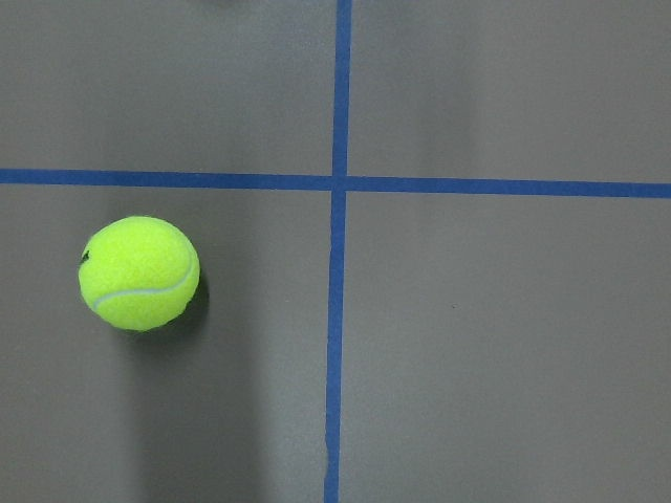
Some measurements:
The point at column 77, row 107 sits 32.3 centimeters from the camera.
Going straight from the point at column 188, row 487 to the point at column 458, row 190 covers 28.1 centimeters.
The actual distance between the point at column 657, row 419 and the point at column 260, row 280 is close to 30.1 centimeters.
